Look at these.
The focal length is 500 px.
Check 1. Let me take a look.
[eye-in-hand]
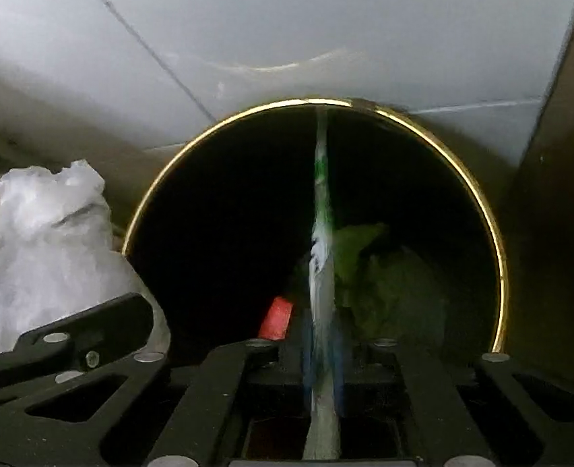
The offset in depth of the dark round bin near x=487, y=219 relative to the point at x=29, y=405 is 160 millimetres.
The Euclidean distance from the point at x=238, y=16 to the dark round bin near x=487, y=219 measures 153 millimetres.
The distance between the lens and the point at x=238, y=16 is 224 millimetres.
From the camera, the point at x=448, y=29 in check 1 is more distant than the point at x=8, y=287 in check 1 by 84 millimetres.
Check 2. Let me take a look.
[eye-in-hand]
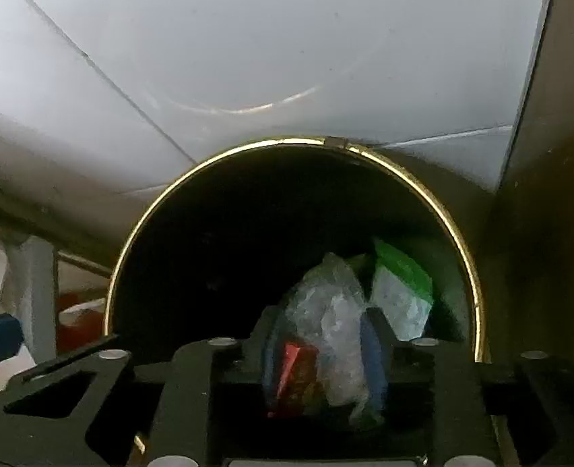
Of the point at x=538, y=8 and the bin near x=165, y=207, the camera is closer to the point at x=538, y=8.
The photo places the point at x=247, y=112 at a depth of 283 millimetres.
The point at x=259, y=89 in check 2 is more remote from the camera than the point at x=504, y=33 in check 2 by 42 millimetres.
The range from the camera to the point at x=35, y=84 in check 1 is 268 millimetres.
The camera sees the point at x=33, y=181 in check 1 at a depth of 163 millimetres.
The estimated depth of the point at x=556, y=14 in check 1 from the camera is 208 millimetres.
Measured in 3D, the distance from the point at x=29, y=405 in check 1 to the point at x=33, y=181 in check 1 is 114 millimetres.
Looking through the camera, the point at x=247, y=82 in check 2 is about 253 millimetres away.
